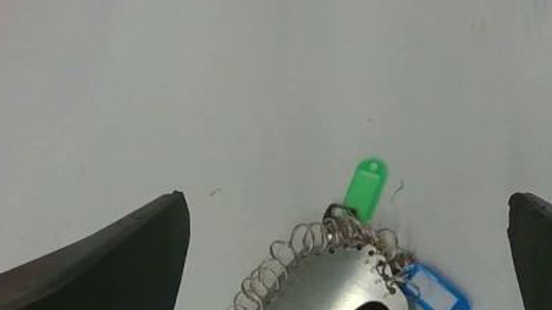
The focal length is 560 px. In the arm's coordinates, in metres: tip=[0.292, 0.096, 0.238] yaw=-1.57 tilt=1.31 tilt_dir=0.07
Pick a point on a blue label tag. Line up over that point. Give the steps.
Blue label tag: pixel (430, 289)
Going straight down, the gripper lands at: (434, 306)
Offset right in the picture ≈ -0.002 m
Offset up in the picture ≈ 0.011 m
Picture right, in the arm's axes = (cos(yaw), sin(yaw)) = (cos(-1.57), sin(-1.57)) = (0.001, -1.000)
Picture up, in the arm's axes = (-sin(yaw), cos(yaw)) = (1.000, 0.001)
Move = offset right · picture right + offset up · picture up = -0.002 · (0.001, -1.000) + 0.011 · (1.000, 0.001) = (0.011, 0.002) m
Goal = tip + move = (0.292, 0.096) + (0.011, 0.002) = (0.303, 0.098) m
Length of the move = √(0.011² + 0.002²) = 0.011 m
Lined up already (within 0.02 m)? 0.011 < 0.02, so yes
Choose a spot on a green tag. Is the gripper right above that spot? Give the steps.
Green tag: pixel (362, 196)
Going straight down, the gripper lands at: (434, 306)
Offset right in the picture ≈ -0.045 m
Offset up in the picture ≈ 0.075 m
Picture right, in the arm's axes = (cos(yaw), sin(yaw)) = (cos(-1.57), sin(-1.57)) = (0.001, -1.000)
Picture up, in the arm's axes = (-sin(yaw), cos(yaw)) = (1.000, 0.001)
Move = offset right · picture right + offset up · picture up = -0.045 · (0.001, -1.000) + 0.075 · (1.000, 0.001) = (0.075, 0.045) m
Goal = tip + move = (0.292, 0.096) + (0.075, 0.045) = (0.367, 0.141) m
Length of the move = √(0.075² + 0.045²) = 0.087 m
Lined up (within 0.02 m)? 0.087 ≥ 0.02, so no
